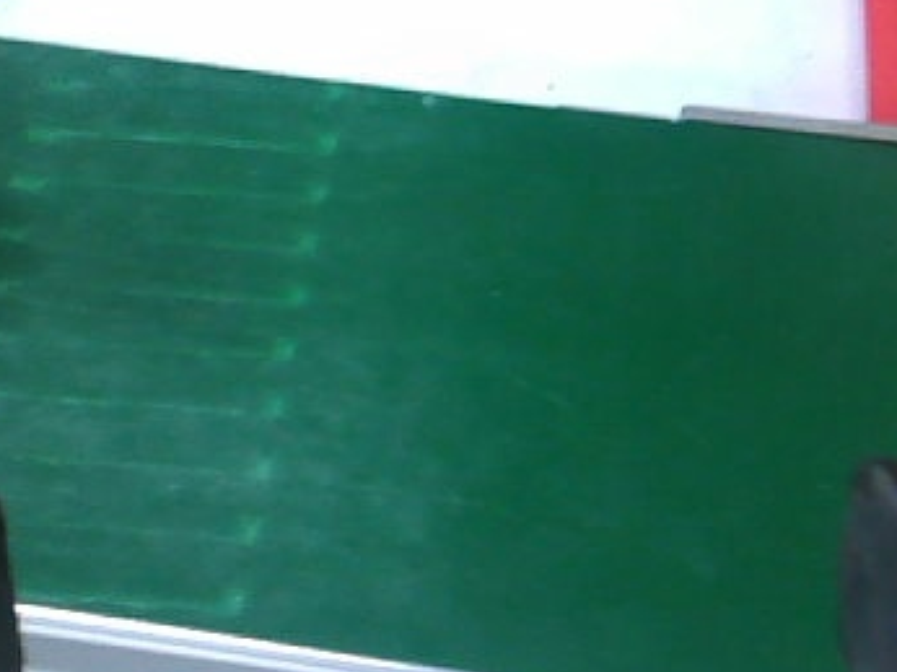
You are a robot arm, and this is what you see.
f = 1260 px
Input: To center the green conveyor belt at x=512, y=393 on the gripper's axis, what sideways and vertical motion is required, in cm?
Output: 2.1 cm right, 7.0 cm down
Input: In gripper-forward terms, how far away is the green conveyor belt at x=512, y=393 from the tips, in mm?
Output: Approximately 167 mm
